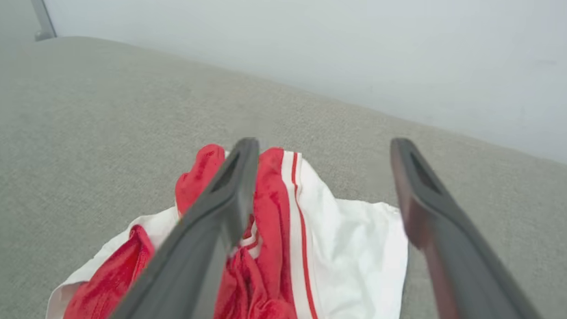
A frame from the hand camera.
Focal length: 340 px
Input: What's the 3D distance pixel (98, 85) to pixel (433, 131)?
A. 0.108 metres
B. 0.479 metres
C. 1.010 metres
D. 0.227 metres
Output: B
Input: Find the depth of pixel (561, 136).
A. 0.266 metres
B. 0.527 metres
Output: B
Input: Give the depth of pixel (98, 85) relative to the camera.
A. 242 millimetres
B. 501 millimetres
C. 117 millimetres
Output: B
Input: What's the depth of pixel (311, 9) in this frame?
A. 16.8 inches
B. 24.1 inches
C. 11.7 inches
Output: B
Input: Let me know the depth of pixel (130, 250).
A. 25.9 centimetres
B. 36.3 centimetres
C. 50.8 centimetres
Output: A
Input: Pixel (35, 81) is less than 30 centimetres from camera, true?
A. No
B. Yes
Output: A
